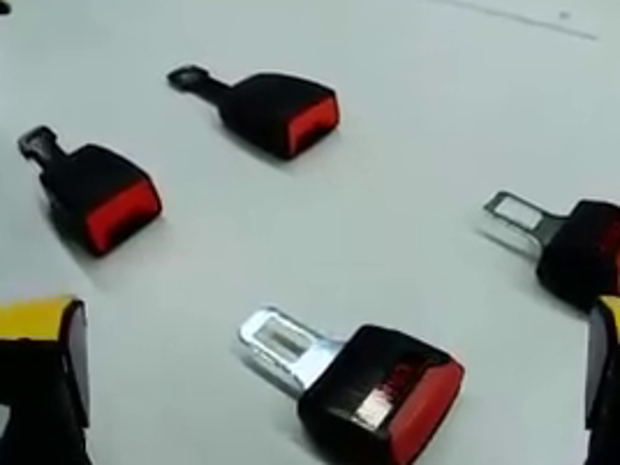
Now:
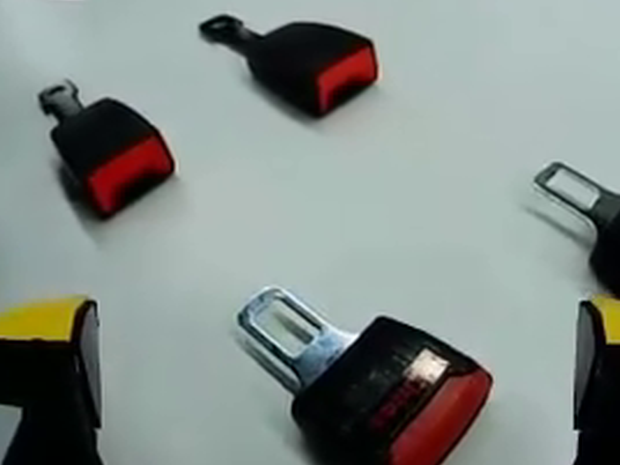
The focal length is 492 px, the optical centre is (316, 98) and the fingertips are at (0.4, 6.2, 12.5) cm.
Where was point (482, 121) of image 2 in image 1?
[434, 159]
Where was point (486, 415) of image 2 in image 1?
[461, 399]
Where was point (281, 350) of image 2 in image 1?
[279, 361]
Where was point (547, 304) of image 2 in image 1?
[500, 311]
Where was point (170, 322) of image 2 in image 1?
[173, 345]
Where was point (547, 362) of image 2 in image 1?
[507, 356]
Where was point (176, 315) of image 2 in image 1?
[179, 339]
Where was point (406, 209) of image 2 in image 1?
[373, 237]
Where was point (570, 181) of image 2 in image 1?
[515, 207]
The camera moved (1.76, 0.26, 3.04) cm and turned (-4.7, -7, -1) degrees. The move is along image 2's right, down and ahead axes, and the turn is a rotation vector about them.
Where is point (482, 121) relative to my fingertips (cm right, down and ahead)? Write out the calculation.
In image 1: (434, 159)
Lens distortion: too large to triangulate
Depth ≈ 25.5 cm
Right of the camera ≈ 8.9 cm
Down from the camera ≈ 1.3 cm
Offset = (right, down, depth) − fingertips = (8.9, 1.3, 25.5) − (0.4, 6.2, 12.5) = (8.5, -4.9, 13.0) cm
If I closed now, would that point be between the fingertips? no
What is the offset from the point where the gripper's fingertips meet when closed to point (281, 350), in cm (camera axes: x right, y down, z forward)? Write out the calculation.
In image 1: (279, 361)
Lens distortion: noticeable, but triangulation still works here
Without the rotation = (279, 361) rotated by (4.7, 7, 1) degrees = (335, 311)
Disparity in x = 335 − 281 = 54 px
Pixels from centre = 335 − 316 = 19 px
Depth = (focal length × move right − pixels from centre × move ahead) / disparity = (492 × 1.76 − 19 × 3.04) / 54 = (865.92 − 57.76) / 54 = 808.16 / 54 = 15.0 cm
Right of the camera ≈ -1.2 cm
Down from the camera ≈ 8.5 cm
Offset = (right, down, depth) − fingertips = (-1.2, 8.5, 15.0) − (0.4, 6.2, 12.5) = (-1.6, 2.3, 2.5) cm
If I closed now, would that point be between the fingertips? no
